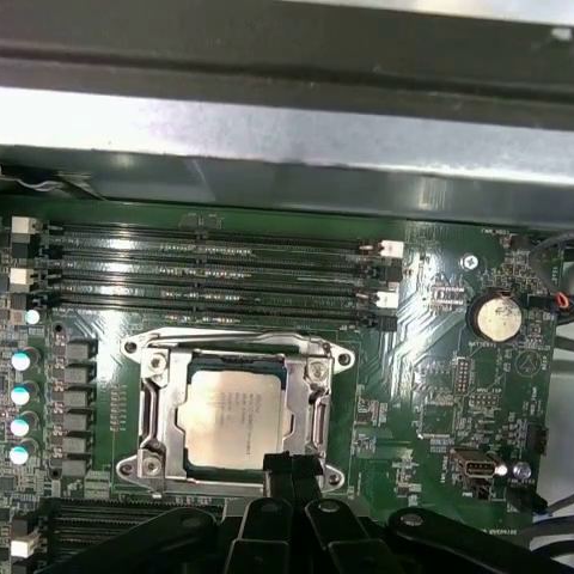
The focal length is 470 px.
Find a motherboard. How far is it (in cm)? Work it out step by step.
Pixel: (97, 364)
Edge pixels: (217, 208), (217, 514)
Apparent size = 514 - 208 = 306 px
Physical size ≈ 14.0 cm
Distance from the camera = focal length * physical size / apparent size = 470 * 14.0 / 306 = 21.5 cm
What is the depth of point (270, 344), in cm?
21.2
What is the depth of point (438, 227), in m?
0.21
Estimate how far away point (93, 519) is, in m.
0.22
